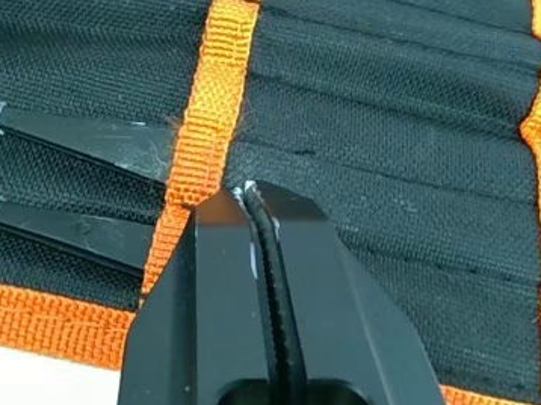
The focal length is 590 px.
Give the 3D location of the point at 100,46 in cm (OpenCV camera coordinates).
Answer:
(-3.2, -3.0, 11.0)

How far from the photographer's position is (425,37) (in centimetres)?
11.8

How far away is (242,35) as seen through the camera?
113mm

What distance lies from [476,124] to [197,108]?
5.1 centimetres

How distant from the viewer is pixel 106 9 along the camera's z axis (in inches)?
4.42

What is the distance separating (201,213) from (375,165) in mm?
35

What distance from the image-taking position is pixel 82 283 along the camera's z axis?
95 mm

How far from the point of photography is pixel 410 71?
11.4 centimetres

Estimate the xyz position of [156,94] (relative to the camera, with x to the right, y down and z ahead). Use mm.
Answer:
(-21, -20, 107)

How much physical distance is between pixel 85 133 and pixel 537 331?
7.9 centimetres

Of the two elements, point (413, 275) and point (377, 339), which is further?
point (413, 275)

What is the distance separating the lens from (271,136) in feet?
0.350

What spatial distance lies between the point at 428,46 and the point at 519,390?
0.061m

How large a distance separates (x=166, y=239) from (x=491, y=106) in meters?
0.064

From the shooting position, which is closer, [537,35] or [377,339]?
[377,339]

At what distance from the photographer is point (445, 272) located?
102mm

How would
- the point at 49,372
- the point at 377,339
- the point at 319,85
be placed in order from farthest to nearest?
the point at 319,85 > the point at 49,372 > the point at 377,339

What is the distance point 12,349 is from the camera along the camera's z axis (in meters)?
0.091

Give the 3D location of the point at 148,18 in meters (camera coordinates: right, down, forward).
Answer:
(-0.023, -0.035, 0.113)

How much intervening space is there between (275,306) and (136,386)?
17mm

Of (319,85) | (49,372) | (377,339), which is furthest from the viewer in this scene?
(319,85)

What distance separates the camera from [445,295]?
3.95 inches
